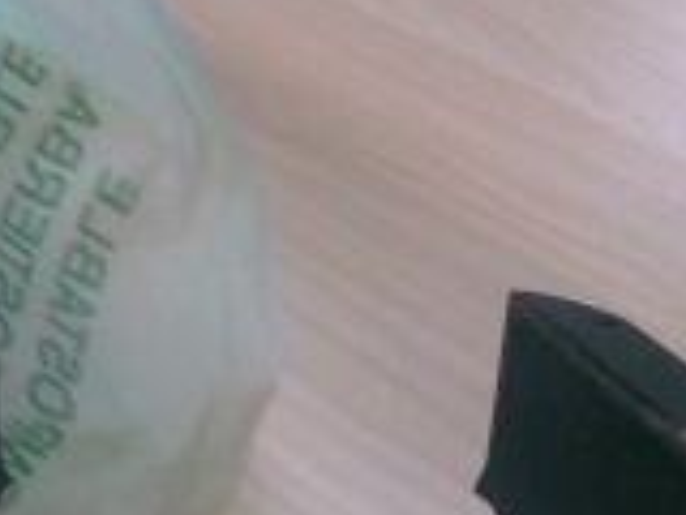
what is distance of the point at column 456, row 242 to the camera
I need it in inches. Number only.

12.0

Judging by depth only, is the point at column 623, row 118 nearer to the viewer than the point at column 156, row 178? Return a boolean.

false

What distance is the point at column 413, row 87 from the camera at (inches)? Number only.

13.4

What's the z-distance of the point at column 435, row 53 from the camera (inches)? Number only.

13.8

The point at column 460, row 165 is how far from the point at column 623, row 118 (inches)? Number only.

2.3

